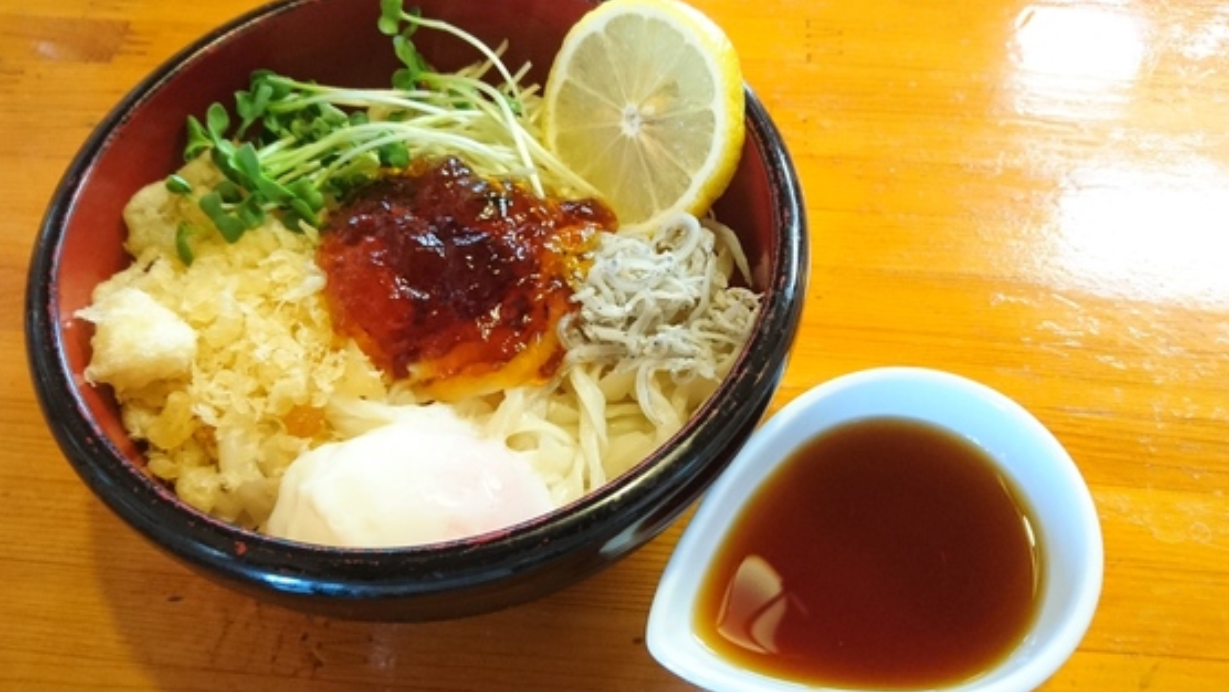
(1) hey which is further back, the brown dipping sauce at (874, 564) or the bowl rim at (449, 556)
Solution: Looking at the brown dipping sauce at (874, 564) and the bowl rim at (449, 556), the one further back is the brown dipping sauce.
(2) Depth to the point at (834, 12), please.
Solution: The point at (834, 12) sits 20.9 inches from the camera.
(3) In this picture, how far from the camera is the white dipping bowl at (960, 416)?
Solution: The camera sees the white dipping bowl at (960, 416) at a depth of 15.5 inches.
